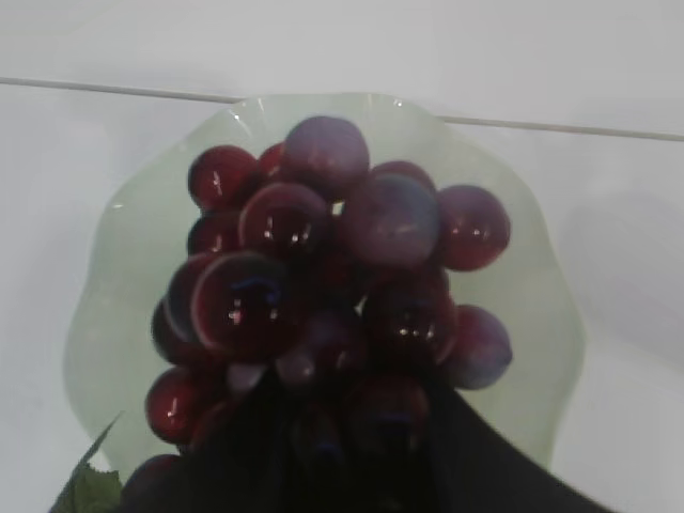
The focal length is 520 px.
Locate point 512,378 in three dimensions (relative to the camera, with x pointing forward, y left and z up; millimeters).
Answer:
(265, -85, -70)

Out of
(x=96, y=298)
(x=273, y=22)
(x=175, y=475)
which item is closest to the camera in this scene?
(x=175, y=475)

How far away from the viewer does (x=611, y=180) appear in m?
0.302

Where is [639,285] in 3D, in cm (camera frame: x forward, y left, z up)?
(28.3, -15.9, -2.5)

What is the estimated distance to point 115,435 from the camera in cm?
25.1

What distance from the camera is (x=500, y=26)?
33.8 cm

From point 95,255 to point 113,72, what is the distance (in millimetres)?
115

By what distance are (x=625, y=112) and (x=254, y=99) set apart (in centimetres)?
22.0

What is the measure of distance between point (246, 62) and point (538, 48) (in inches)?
7.17

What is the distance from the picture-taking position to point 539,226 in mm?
293

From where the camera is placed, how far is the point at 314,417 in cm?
7.8

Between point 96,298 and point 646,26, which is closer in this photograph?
point 96,298

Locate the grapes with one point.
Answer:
[322,278]

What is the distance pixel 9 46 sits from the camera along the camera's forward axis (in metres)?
0.318

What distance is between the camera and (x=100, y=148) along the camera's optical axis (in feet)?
0.973

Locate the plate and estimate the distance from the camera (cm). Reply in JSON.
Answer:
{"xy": [534, 310], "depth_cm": 27.7}

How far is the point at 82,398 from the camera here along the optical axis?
256mm

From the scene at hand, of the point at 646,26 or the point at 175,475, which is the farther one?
the point at 646,26

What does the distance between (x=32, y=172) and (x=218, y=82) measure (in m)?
0.114
